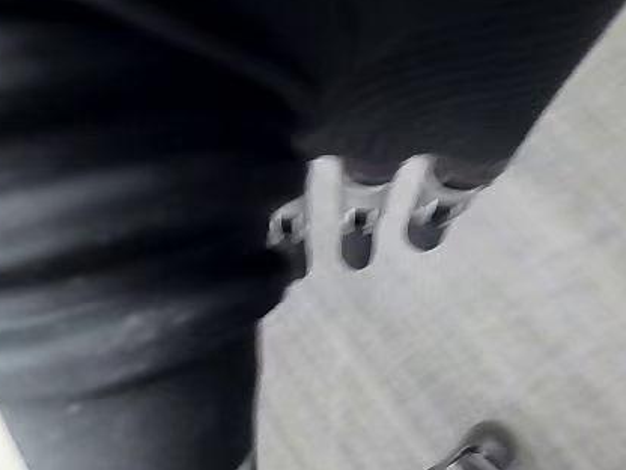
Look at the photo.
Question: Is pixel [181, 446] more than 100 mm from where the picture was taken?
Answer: no

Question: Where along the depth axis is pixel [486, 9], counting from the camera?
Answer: 91 mm

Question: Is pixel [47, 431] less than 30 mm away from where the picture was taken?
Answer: no

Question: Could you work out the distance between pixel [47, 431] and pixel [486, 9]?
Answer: 102 mm

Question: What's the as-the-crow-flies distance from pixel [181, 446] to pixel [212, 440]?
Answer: 9 mm

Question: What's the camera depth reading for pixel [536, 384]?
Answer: 528 mm

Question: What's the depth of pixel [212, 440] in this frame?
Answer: 73 mm

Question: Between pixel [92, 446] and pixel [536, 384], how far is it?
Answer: 570 mm

